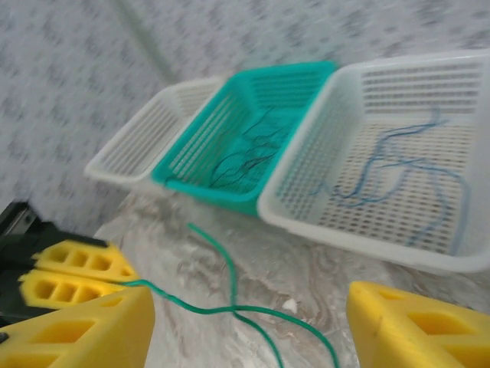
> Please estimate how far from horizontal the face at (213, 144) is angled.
79°
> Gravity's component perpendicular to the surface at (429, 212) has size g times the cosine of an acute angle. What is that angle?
1°
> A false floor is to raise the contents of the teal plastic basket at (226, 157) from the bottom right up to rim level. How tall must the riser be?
0.101 metres
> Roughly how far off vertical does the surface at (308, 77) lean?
12°
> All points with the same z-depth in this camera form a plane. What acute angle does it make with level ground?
49°
